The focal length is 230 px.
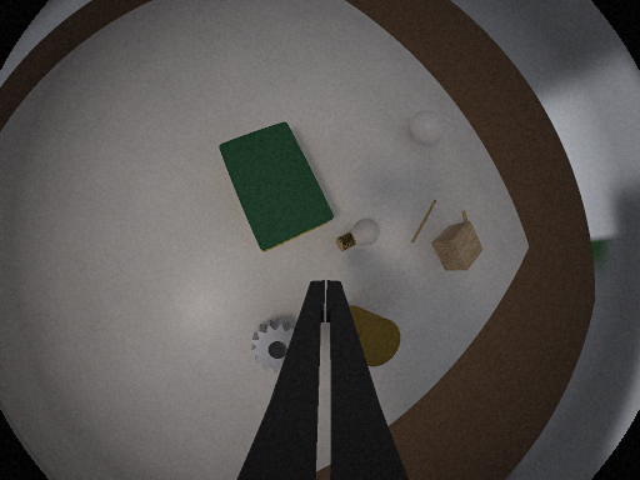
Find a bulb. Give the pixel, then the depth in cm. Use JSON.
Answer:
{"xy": [359, 235], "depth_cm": 17.3}

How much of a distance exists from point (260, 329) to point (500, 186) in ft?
1.194

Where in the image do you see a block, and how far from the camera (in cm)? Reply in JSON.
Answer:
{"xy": [458, 246], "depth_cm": 17.8}

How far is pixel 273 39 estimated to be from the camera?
0.656ft

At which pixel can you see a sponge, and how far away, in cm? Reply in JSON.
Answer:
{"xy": [275, 185], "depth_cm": 15.7}

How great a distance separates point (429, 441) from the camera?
82.5 centimetres

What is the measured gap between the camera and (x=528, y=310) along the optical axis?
3.635 feet

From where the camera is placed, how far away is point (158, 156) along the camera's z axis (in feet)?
0.524

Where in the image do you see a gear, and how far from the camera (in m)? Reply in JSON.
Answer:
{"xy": [266, 339], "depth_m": 0.147}

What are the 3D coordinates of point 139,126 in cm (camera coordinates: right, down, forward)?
(-18.4, -11.5, 15.6)

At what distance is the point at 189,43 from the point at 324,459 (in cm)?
51.9

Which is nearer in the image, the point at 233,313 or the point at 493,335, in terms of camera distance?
the point at 233,313

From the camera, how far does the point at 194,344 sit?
5.98 inches

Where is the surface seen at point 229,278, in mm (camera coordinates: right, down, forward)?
(-71, 30, 166)

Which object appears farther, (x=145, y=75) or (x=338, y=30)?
(x=338, y=30)

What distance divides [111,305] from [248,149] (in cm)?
18.6

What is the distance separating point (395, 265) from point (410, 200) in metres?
0.067

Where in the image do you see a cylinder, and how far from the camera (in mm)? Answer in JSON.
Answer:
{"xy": [375, 335], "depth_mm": 129}

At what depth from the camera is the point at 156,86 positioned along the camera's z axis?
163 millimetres

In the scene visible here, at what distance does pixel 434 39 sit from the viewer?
1244 millimetres

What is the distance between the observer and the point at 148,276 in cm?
14.9

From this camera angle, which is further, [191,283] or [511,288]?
[511,288]
